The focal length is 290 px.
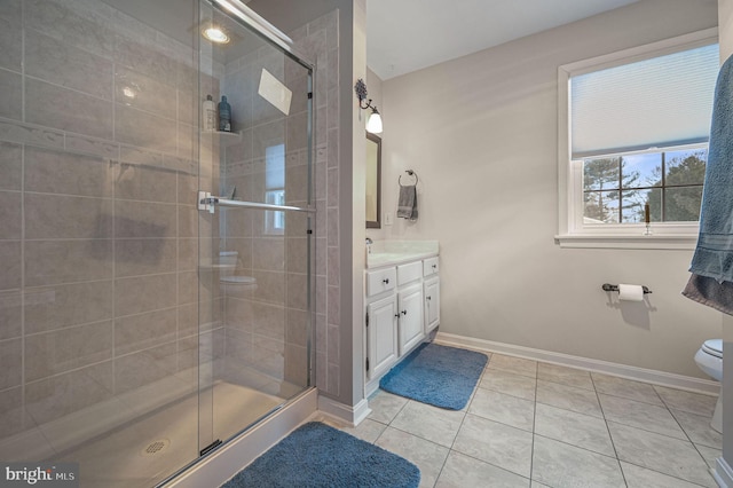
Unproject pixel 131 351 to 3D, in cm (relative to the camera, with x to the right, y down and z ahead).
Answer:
(-135, 62, 168)

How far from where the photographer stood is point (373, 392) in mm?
1885

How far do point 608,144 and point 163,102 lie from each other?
3026mm

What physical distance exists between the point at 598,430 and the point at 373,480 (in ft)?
4.00

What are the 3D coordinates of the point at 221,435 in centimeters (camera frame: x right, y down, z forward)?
(-63, 84, 128)

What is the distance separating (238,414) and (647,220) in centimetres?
281

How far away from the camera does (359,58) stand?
158 centimetres

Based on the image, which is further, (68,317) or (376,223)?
(376,223)

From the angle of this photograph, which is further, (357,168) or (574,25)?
(574,25)

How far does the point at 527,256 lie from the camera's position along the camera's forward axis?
7.66 ft

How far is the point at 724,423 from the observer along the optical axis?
1169 millimetres

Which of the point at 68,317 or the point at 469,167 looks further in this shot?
the point at 469,167

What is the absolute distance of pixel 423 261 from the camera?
2379 mm

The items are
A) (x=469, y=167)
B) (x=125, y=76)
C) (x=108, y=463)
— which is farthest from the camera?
(x=469, y=167)

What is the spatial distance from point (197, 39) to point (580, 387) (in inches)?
124

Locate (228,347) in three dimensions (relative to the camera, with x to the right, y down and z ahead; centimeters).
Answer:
(-83, 63, 176)

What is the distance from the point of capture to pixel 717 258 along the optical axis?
39.2 inches

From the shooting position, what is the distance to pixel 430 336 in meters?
2.70

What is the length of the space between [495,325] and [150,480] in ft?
7.74

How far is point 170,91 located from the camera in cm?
183

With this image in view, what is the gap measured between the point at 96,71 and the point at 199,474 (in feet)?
6.53

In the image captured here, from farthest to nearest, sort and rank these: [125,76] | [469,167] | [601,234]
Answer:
[469,167], [601,234], [125,76]

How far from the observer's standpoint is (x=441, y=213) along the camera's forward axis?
8.79 feet
